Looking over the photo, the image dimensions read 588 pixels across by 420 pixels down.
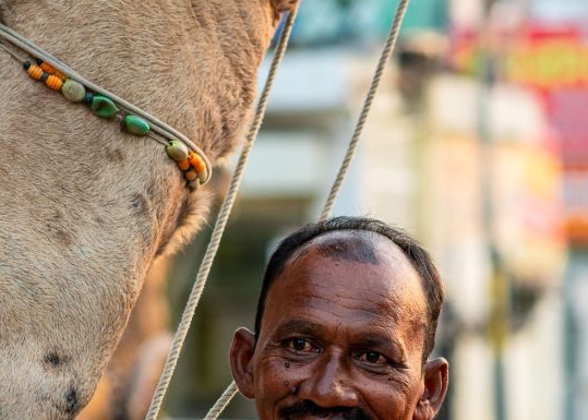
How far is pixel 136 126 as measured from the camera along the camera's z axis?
1.94 metres

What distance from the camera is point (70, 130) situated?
6.32 feet

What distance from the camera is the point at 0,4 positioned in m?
1.98

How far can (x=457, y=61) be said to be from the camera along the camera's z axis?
1471 centimetres

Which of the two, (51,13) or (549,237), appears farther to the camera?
(549,237)

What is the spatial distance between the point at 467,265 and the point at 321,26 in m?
2.58

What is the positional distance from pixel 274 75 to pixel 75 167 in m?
0.56

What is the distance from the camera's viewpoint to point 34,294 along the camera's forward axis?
1.85 meters

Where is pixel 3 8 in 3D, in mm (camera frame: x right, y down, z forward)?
(-432, -300, 1980)

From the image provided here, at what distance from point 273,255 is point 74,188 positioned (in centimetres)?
36

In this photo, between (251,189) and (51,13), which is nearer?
(51,13)

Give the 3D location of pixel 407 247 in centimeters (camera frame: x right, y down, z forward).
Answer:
(18, 6, 209)

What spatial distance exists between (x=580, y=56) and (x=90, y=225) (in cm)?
1641

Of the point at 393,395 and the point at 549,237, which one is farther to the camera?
the point at 549,237

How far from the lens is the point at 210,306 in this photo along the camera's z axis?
16926mm

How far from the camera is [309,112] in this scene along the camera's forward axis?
37.2ft

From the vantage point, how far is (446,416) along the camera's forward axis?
1092 centimetres

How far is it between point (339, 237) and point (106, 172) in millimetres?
370

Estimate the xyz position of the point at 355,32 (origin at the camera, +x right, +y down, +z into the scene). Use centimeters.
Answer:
(53, -154, 1152)

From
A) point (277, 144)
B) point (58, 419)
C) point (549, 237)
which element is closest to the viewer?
point (58, 419)

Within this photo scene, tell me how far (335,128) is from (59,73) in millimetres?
9536

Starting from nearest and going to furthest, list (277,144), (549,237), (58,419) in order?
(58,419), (277,144), (549,237)

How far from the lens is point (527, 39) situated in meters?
17.7
